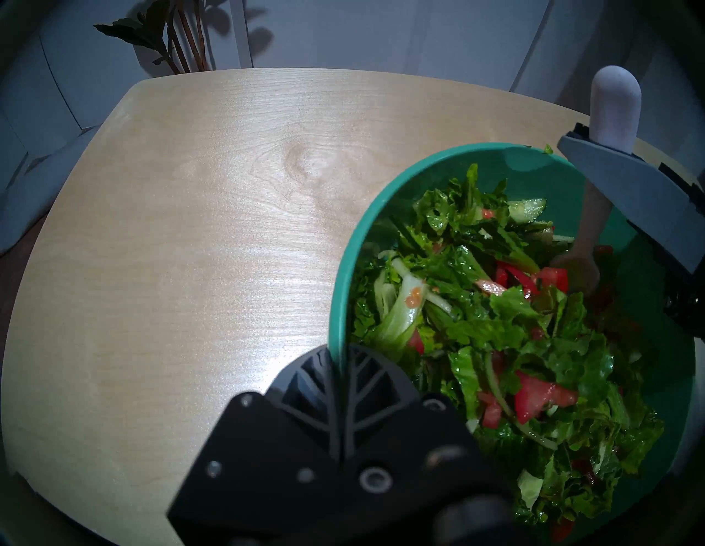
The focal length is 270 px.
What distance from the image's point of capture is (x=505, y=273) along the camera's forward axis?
14.0 centimetres

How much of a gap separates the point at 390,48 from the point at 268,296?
150.7cm

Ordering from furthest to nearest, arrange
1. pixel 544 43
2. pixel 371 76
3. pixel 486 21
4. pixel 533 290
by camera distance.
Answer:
pixel 544 43 → pixel 486 21 → pixel 371 76 → pixel 533 290

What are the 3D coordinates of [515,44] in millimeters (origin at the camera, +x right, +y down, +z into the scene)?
(749, -1003, 946)

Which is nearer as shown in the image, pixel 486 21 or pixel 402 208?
pixel 402 208

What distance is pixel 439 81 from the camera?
1.073 ft

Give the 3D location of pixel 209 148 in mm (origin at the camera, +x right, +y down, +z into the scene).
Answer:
(-135, -121, 248)

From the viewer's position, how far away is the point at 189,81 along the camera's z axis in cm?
30.3

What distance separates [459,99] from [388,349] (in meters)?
0.34

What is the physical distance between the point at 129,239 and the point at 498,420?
279 mm

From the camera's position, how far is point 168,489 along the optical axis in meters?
0.13

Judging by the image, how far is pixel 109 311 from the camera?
0.17m

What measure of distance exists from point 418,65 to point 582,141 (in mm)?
1362

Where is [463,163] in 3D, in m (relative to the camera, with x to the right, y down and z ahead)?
(0.068, -0.063, 0.150)

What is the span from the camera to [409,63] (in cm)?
117.9

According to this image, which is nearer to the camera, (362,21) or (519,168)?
(519,168)

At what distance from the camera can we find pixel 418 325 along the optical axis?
0.423 feet

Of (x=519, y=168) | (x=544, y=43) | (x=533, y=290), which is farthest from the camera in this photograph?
(x=544, y=43)

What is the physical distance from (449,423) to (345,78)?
37.7cm

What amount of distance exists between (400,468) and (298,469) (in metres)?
0.02

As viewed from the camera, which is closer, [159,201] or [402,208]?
[402,208]

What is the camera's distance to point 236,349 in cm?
17.0

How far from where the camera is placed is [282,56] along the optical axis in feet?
3.95
